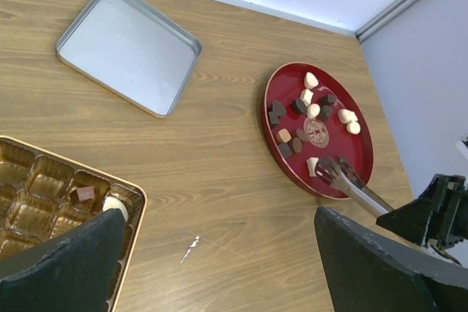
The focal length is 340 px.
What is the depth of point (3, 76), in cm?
41.7
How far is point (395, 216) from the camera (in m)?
0.481
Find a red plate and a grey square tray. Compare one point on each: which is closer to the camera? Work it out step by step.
Red plate: at (285, 85), depth: about 68.6 cm
Grey square tray: at (120, 42), depth: about 52.3 cm
Comparison: 52.3 < 68.6
Closer: grey square tray
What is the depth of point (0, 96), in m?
0.408
